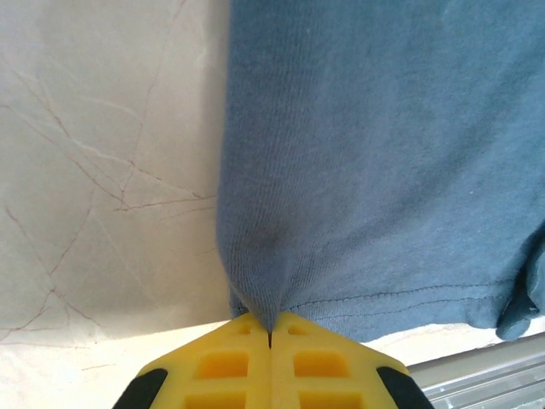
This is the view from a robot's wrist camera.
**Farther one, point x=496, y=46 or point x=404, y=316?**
point x=404, y=316

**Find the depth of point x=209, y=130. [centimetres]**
6.5

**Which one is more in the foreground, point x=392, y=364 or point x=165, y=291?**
point x=392, y=364

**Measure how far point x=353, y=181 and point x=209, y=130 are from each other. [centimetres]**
3.7

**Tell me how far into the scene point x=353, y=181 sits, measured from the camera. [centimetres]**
8.0

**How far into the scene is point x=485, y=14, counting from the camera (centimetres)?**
6.7

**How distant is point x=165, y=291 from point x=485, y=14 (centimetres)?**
9.5

